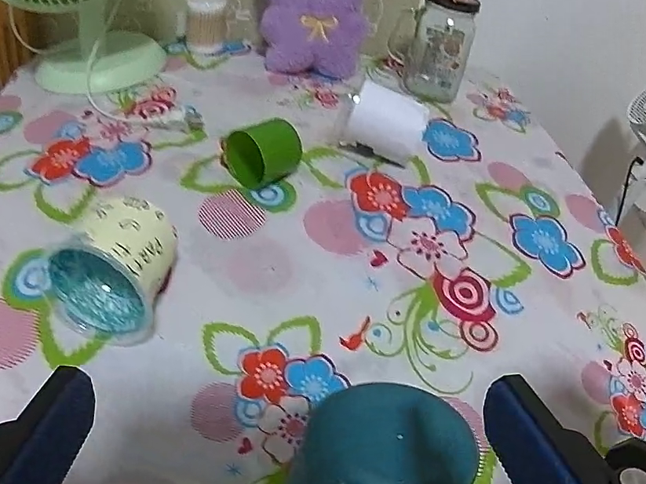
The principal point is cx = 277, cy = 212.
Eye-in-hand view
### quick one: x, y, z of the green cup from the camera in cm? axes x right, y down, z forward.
(-1.8, -6.5, 38.0)

